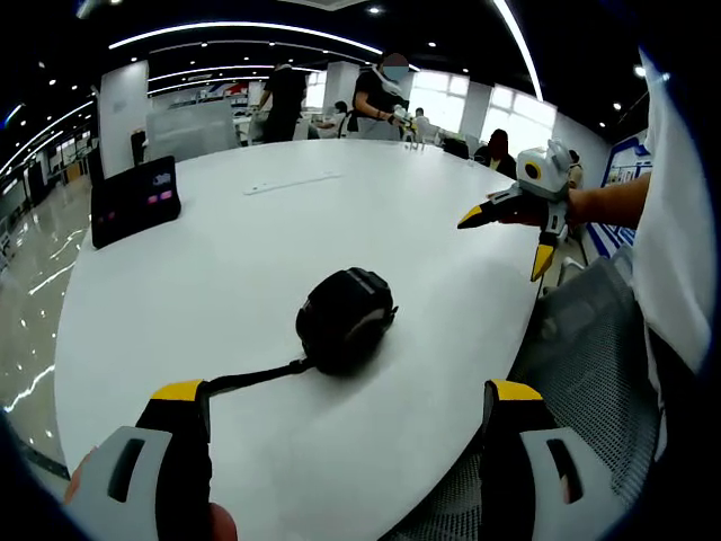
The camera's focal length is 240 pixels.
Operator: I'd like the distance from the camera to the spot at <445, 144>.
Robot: 166.3 cm.
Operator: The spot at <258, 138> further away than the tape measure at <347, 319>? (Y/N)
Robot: Y.
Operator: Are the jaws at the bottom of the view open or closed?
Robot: The jaws are open, with a wide gap between them.
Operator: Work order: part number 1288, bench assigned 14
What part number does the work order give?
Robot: Part number 1288
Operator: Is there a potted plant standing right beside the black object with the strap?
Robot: No, there is no potted plant beside it.
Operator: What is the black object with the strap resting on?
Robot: It is resting on a smooth white tabletop.
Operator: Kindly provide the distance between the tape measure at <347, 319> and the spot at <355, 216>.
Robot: 32.0 cm.
